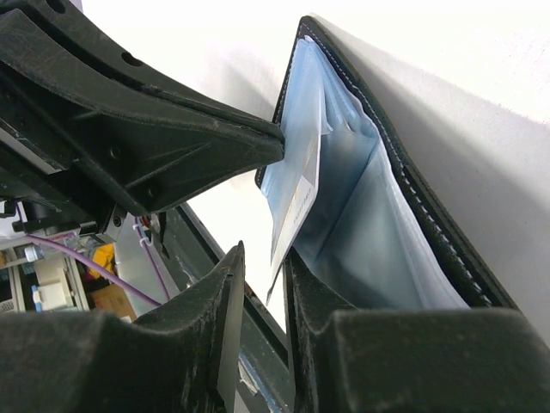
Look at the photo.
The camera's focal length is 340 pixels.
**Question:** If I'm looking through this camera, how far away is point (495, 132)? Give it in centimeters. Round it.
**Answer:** 10 cm.

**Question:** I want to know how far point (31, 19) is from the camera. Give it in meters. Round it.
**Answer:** 0.12 m.

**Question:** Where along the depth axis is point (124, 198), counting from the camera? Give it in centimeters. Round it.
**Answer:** 17 cm.

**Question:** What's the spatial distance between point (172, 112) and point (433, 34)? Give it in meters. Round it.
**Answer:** 0.10 m.

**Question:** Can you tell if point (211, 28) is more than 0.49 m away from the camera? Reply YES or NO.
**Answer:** NO.

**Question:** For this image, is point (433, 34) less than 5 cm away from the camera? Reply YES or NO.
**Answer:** NO.

